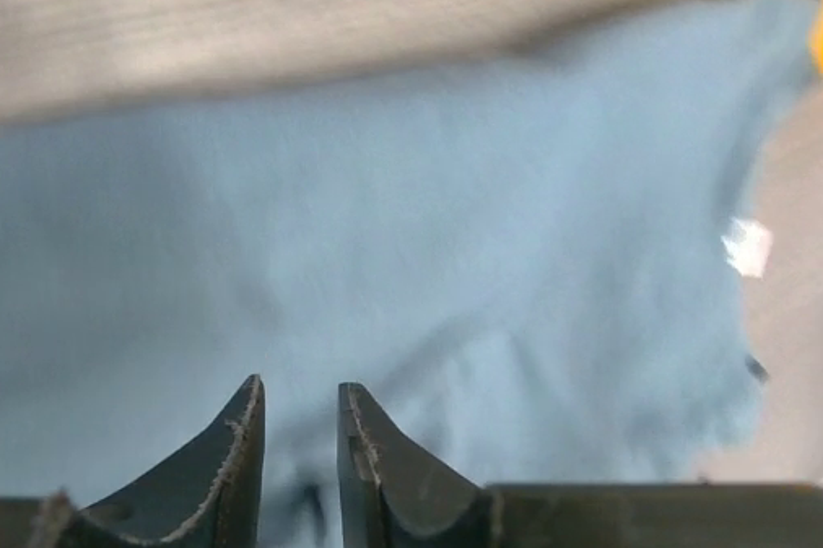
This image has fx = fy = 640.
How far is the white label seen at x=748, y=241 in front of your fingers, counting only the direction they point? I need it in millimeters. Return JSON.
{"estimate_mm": 160}
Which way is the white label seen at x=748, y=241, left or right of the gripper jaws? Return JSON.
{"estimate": "right"}
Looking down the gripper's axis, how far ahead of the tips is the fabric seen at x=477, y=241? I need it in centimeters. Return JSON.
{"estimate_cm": 8.2}
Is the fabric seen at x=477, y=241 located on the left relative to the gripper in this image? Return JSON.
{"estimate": false}
